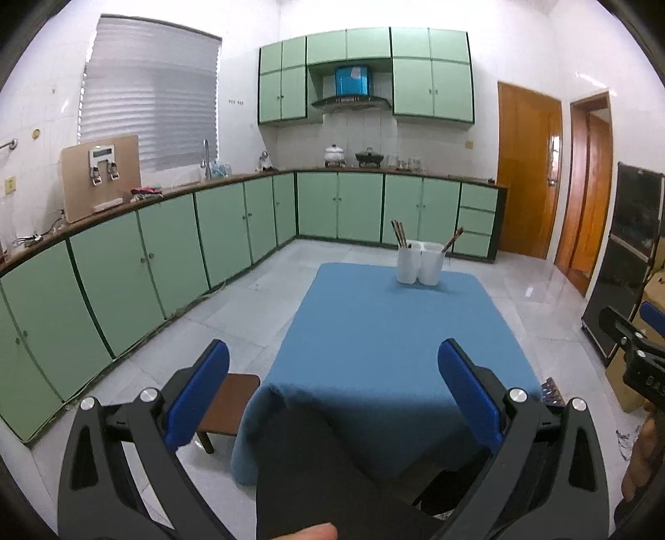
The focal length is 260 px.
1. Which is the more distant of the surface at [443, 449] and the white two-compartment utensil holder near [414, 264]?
The white two-compartment utensil holder near [414, 264] is more distant.
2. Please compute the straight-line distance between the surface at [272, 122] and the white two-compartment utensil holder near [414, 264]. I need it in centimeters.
~268 centimeters
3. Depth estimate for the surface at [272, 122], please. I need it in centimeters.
257 centimeters or so.
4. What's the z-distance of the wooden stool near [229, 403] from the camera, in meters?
0.68 meters or so.
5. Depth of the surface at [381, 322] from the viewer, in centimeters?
Its depth is about 63 centimeters.
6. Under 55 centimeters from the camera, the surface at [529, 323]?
no
